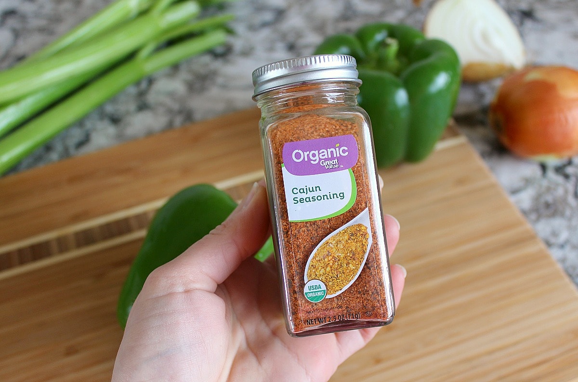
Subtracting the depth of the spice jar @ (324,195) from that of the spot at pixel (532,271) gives 10.7 cm.
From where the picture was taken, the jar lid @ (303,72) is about 27.1 cm away.
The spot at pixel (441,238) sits 39.3 cm from the camera.
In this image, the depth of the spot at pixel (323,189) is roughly 27.0 cm.
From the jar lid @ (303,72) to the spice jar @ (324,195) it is 5.0 cm.
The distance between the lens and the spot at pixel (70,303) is 38.0 cm.
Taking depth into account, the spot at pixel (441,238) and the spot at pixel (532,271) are 5.2 cm apart.
